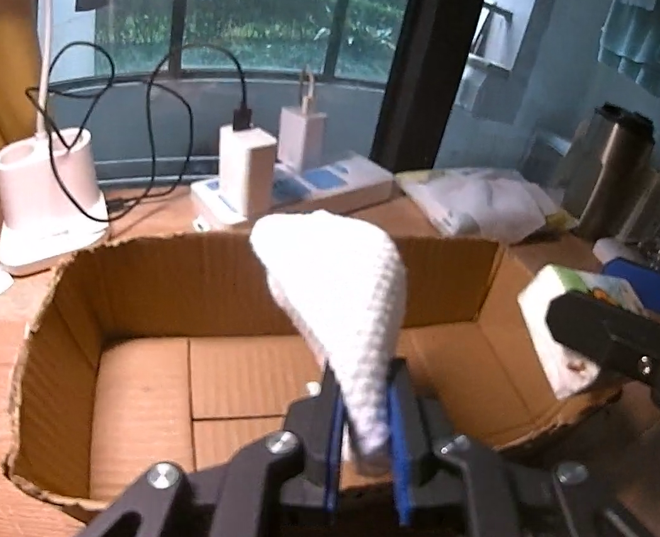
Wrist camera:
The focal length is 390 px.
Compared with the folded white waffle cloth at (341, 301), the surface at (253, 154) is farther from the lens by 0.142 metres.
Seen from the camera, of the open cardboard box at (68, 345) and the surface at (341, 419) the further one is the open cardboard box at (68, 345).
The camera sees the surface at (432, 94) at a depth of 0.439 metres.
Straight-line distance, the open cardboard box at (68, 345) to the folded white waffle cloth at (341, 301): 0.139 metres.
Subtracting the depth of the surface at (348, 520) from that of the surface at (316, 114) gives 0.180 metres.
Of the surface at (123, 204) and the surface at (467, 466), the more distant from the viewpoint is the surface at (123, 204).
